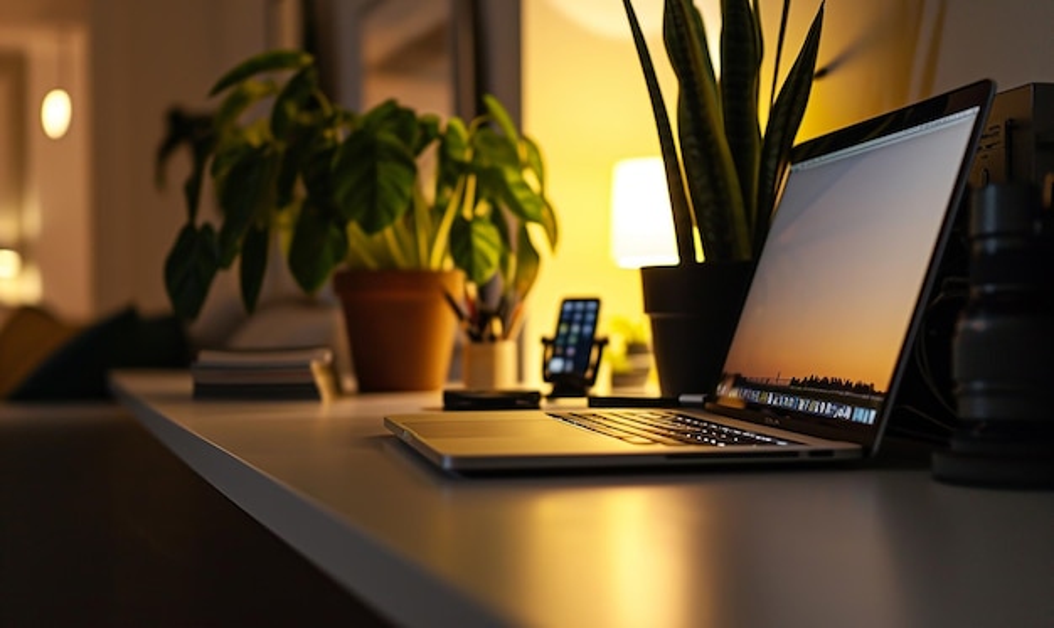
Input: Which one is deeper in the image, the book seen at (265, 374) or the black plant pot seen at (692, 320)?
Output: the book
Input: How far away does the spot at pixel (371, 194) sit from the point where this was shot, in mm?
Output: 2169 millimetres
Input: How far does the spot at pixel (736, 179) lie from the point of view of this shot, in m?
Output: 1.92 metres
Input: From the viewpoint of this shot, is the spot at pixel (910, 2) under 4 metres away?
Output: yes
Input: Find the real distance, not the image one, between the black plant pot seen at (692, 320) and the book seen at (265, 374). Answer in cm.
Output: 61 centimetres
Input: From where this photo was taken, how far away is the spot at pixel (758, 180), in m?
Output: 1.92 metres
